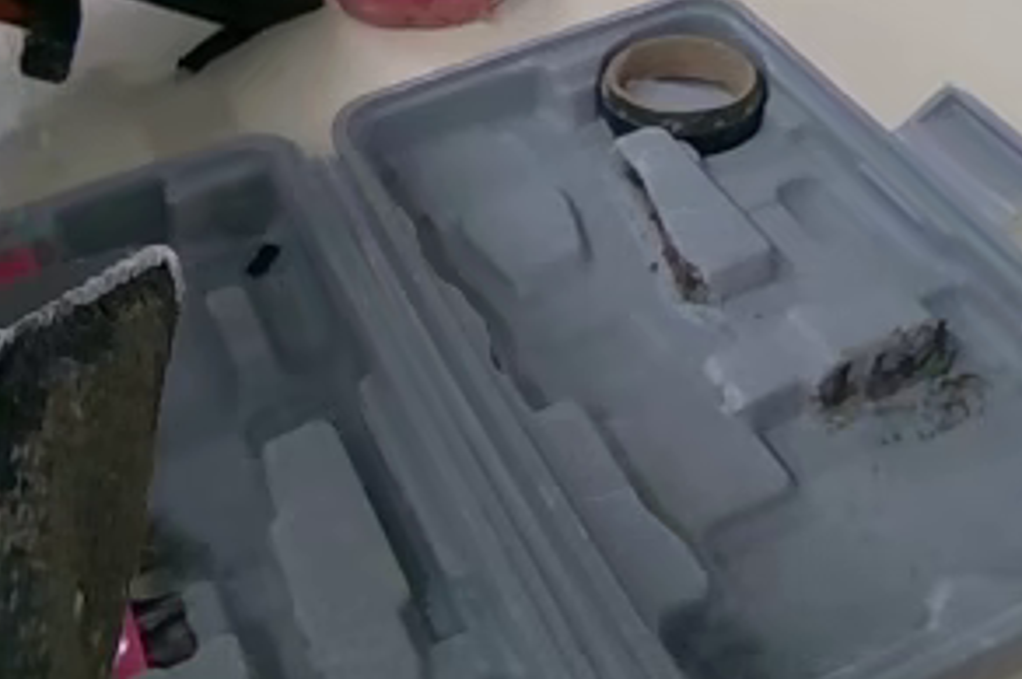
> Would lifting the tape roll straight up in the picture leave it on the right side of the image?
yes
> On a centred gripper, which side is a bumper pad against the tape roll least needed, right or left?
left
